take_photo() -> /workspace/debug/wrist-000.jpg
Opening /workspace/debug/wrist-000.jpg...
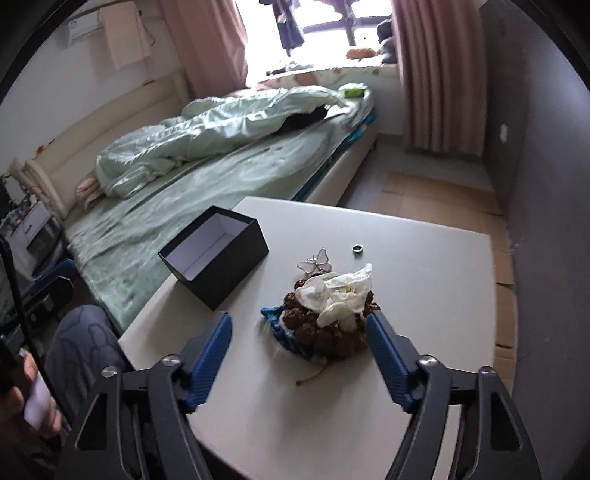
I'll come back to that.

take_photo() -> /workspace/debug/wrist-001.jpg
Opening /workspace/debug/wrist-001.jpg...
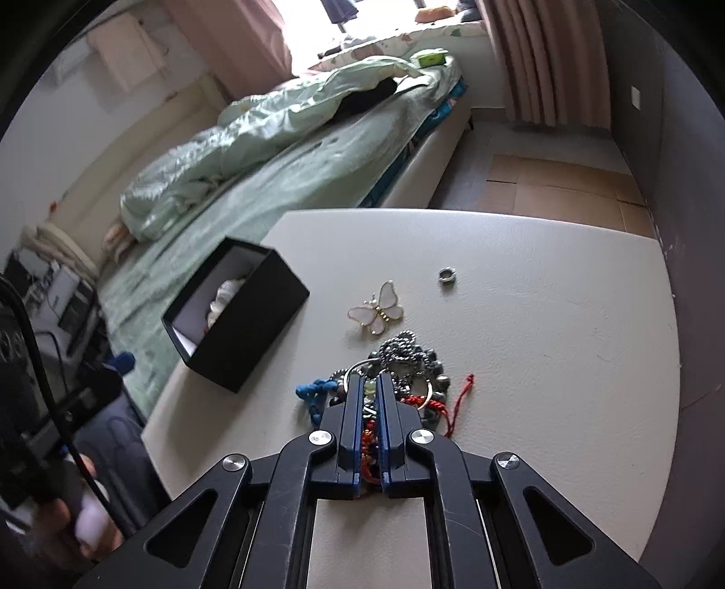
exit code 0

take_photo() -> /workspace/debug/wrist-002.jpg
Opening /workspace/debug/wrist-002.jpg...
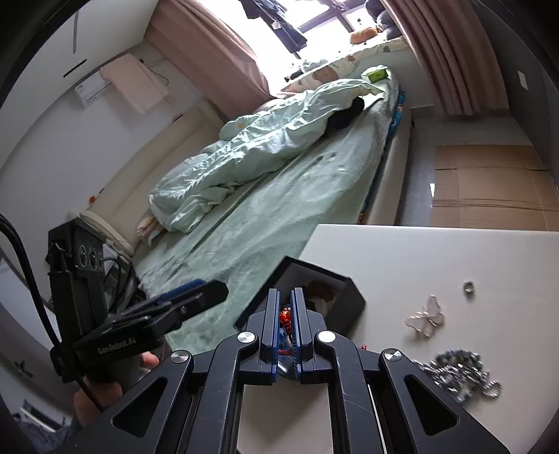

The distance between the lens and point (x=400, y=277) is 219 mm.
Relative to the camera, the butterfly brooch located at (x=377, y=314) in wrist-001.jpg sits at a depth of 203 mm.
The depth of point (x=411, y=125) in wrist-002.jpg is 1158 mm.
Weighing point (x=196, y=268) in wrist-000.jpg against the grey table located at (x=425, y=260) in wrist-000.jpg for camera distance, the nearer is the grey table located at (x=425, y=260) in wrist-000.jpg.
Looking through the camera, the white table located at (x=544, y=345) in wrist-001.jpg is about 143 mm away.
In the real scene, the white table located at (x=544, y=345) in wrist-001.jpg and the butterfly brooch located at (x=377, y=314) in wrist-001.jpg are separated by 117 mm, point to point.
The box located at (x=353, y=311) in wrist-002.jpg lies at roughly 212 mm from the camera.
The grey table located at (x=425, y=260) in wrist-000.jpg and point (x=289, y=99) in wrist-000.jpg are 779 mm apart.
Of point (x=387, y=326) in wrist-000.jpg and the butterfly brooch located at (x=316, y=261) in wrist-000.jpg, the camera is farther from the butterfly brooch located at (x=316, y=261) in wrist-000.jpg.
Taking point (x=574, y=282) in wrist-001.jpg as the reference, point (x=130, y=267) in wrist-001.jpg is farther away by 598 mm.
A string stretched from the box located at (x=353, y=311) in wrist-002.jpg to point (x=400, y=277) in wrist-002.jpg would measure 70 mm.
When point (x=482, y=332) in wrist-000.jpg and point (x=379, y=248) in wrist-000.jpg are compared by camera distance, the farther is point (x=379, y=248) in wrist-000.jpg.
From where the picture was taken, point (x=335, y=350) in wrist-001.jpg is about 204 mm away.
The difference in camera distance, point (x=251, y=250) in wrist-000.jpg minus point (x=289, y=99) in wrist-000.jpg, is -468 mm.
